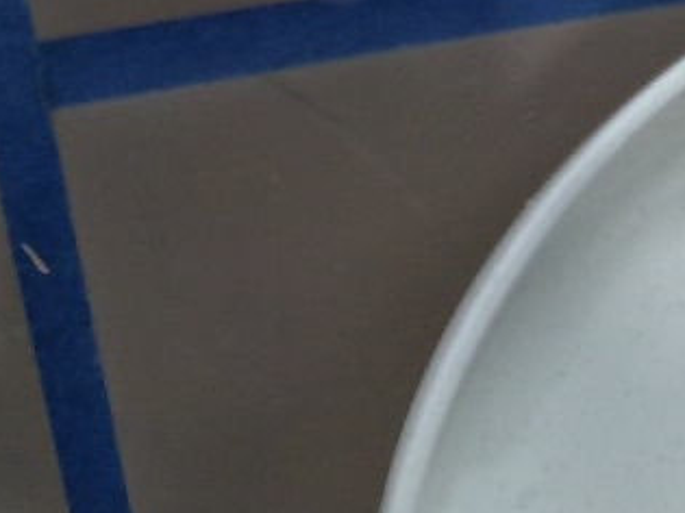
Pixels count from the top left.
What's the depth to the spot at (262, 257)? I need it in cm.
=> Around 17.4 cm.
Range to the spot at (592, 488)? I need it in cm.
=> Around 18.8 cm.
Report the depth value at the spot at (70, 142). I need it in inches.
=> Around 6.3 in.
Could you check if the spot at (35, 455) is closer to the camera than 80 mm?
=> No.
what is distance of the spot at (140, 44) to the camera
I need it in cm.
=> Around 16.1 cm.
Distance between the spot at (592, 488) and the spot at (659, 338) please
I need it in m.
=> Around 0.030 m.
